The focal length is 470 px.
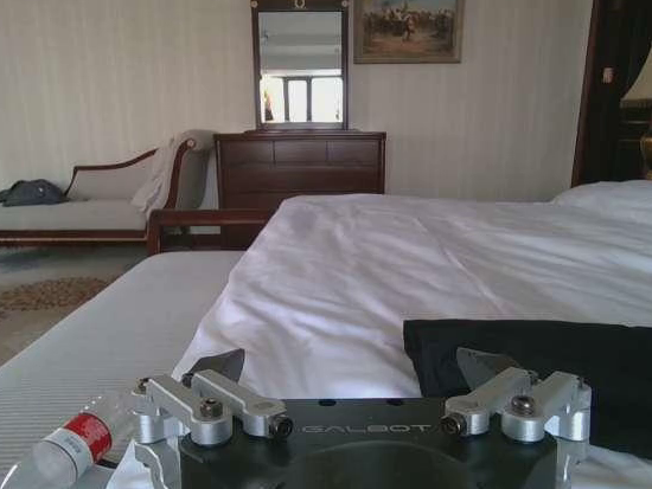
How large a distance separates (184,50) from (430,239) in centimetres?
311.4

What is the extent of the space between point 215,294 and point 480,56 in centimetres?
311.0

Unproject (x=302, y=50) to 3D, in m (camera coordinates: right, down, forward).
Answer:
(-0.168, -1.423, 3.441)

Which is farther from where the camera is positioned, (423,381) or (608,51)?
(608,51)

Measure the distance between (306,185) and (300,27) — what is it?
1.177 metres

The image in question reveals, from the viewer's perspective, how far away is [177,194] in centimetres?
299.3

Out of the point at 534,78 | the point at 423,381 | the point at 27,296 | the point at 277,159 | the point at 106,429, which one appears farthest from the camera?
the point at 534,78

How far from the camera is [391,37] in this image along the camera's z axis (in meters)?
3.456

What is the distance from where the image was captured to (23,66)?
136.93 inches

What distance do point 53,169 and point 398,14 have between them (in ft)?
9.443

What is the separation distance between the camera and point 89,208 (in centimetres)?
307.2

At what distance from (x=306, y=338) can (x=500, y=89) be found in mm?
3551

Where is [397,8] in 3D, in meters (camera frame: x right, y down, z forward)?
(0.522, -1.714, 3.411)

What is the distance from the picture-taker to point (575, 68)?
3.542m

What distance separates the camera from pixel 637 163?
11.380ft

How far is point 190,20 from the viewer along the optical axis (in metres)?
3.429

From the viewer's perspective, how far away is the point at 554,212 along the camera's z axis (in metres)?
1.408

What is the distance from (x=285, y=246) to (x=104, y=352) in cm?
42.0

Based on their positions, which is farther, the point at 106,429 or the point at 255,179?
the point at 255,179

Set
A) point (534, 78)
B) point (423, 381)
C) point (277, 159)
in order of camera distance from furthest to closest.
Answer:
point (534, 78) → point (277, 159) → point (423, 381)

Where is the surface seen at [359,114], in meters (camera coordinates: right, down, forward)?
(0.260, -0.996, 3.595)

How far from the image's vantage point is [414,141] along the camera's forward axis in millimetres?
3646

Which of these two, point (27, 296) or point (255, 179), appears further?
point (255, 179)
